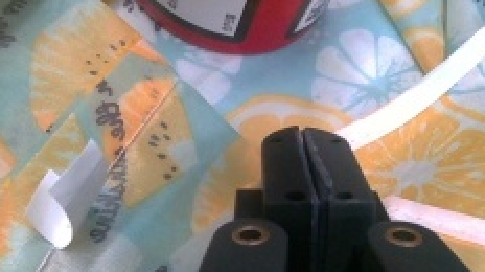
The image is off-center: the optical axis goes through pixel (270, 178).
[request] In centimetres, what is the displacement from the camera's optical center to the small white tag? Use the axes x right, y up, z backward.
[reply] [-3.7, -0.5, -8.2]
